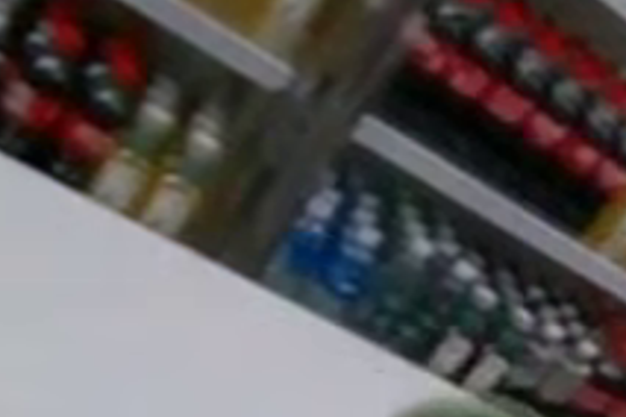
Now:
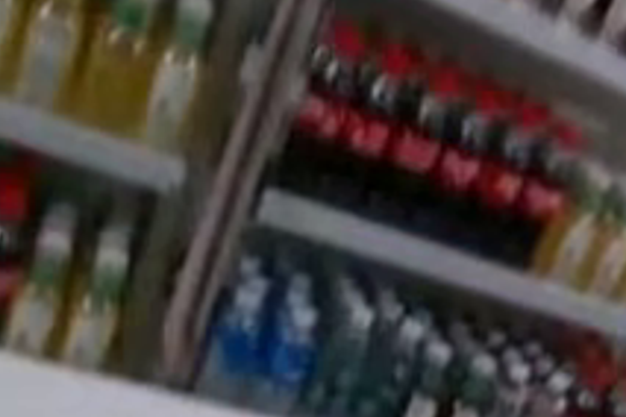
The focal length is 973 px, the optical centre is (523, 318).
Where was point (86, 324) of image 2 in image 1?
[168, 198]
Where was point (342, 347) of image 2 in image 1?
[397, 272]
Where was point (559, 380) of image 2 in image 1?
[587, 346]
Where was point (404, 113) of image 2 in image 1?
[505, 66]
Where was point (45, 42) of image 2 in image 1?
out of view
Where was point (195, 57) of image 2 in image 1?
out of view
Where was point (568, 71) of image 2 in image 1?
out of view
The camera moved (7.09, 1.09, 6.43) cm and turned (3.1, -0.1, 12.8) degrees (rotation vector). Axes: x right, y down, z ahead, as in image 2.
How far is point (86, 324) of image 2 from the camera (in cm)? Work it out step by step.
Same point in image 1: (168, 198)
Lens distortion: small
Corrected for the turn = (168, 198) rotated by (-3.1, 0.1, -12.8) degrees = (159, 332)
Shift in x = 159 - 86 = 73 px
Pixels from centre = 159 - 523 = -364 px
Depth = (focal length × move right - pixels from centre × move ahead) / shift = (973 × 7.09 - (-364) × 6.43) / 73 = (6898.57 - (-2340.52)) / 73 = 9239.09 / 73 = 126.6 cm
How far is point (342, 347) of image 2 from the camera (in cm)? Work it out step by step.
Same point in image 1: (397, 272)
Lens distortion: small
Corrected for the turn = (397, 272) rotated by (-3.1, 0.1, -12.8) degrees = (398, 353)
Shift in x = 398 - 342 = 56 px
Pixels from centre = 398 - 523 = -125 px
Depth = (focal length × move right - pixels from centre × move ahead) / shift = (973 × 7.09 - (-125) × 6.43) / 56 = (6898.57 - (-803.75)) / 56 = 7702.32 / 56 = 137.5 cm
